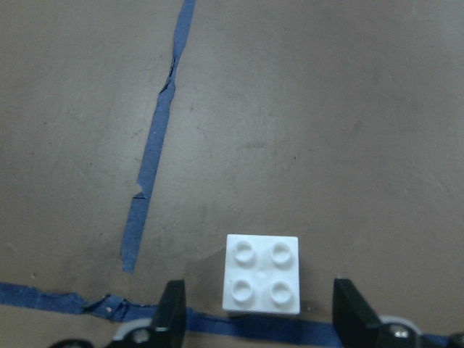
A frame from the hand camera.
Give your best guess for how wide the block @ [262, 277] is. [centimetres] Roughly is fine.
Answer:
about 3cm
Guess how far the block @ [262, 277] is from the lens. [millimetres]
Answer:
about 141mm
